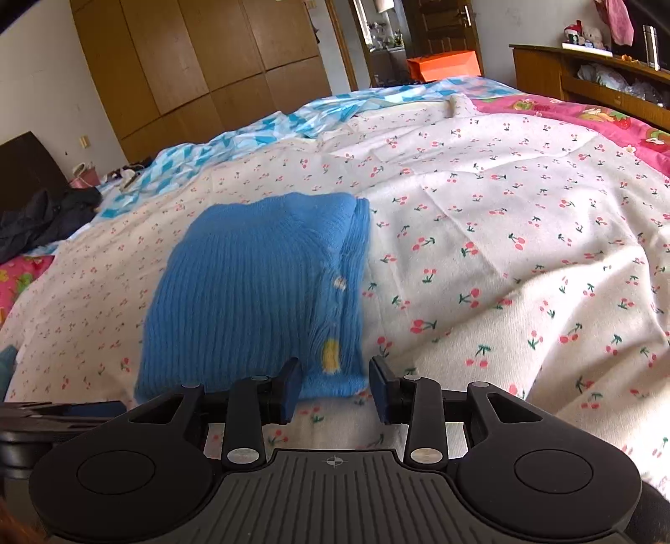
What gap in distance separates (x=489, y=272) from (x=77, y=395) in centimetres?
38.3

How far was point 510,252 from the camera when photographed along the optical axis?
0.668ft

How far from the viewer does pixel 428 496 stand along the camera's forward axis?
46 mm

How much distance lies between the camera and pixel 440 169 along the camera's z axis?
0.319 metres

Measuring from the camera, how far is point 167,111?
1.771 m

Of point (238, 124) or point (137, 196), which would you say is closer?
point (137, 196)

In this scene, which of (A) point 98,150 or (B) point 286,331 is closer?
(B) point 286,331

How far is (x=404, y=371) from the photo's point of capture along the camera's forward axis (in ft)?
0.537

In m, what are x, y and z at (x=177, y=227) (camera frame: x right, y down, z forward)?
(-0.251, -0.100, 0.445)

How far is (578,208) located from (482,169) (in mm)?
124

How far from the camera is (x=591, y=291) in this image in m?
0.167

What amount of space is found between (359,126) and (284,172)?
22.5 centimetres

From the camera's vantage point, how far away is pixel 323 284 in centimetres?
18.9

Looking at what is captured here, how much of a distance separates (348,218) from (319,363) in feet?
0.464

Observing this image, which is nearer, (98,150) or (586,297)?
(586,297)

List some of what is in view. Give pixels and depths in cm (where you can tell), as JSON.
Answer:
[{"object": "sweater", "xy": [255, 293], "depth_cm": 20.5}, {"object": "pink printed blanket", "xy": [586, 121]}]

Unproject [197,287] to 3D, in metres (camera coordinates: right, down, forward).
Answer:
(-0.103, -0.002, 0.218)

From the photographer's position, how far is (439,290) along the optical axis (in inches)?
8.08
